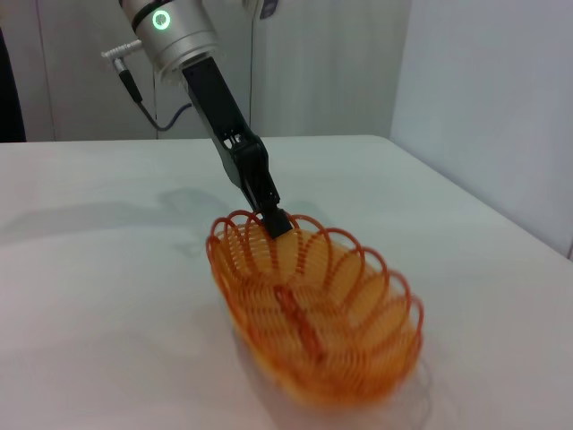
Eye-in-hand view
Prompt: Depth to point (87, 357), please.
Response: roughly 0.382 metres

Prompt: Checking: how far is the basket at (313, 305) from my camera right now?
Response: roughly 0.421 metres

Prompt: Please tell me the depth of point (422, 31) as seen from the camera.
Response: roughly 0.814 metres

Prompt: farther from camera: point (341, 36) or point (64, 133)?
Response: point (64, 133)

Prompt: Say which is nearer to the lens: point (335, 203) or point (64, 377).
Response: point (64, 377)

